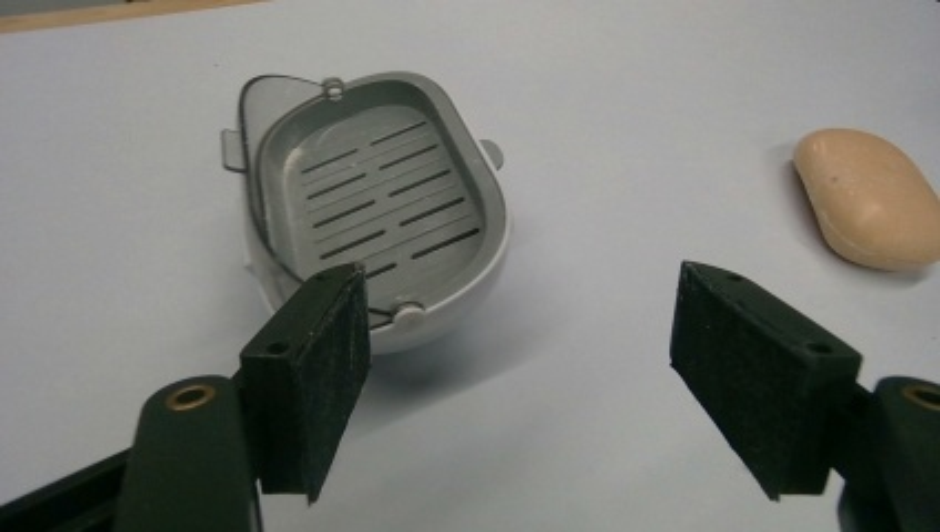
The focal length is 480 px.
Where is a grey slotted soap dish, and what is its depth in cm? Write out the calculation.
Pixel: (373, 193)
Endpoints: (248, 215), (503, 210)
Size in pixels = √((503 - 248)² + (215 - 210)²) = 255 px
Real size ≈ 9.4 cm
Distance from the camera = focal length × real size / size in pixels = 480 × 9.4 / 255 = 17.7 cm
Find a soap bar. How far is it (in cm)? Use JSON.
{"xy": [872, 196], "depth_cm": 22.2}
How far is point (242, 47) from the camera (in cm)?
31.5
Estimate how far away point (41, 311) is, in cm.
18.9
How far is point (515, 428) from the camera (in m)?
0.171
